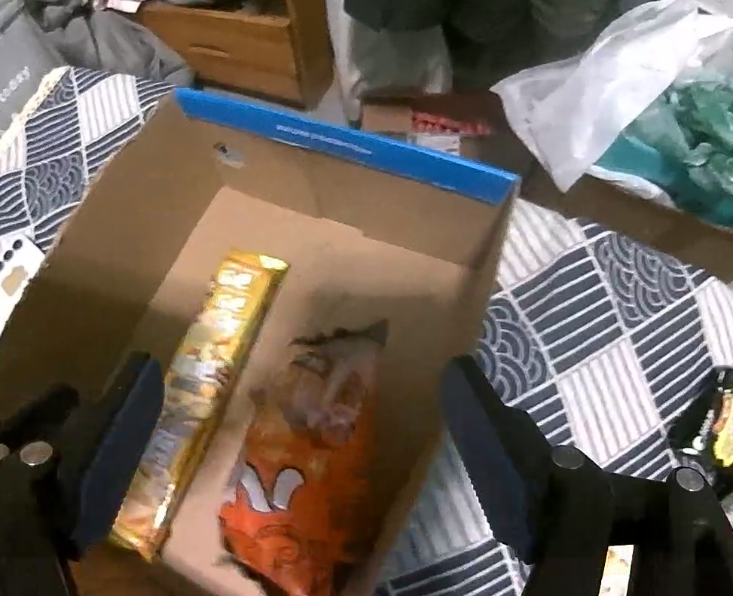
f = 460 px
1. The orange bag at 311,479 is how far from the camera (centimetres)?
The depth is 21.6 centimetres.
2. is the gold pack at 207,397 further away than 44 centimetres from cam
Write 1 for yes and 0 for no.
0
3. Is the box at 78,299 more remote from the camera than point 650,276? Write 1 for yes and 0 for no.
0
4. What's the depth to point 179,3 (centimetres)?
Looks like 71.4 centimetres.
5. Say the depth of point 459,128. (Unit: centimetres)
It's roughly 66.5 centimetres from the lens.
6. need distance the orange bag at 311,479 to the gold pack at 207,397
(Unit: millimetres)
The distance is about 90 millimetres.
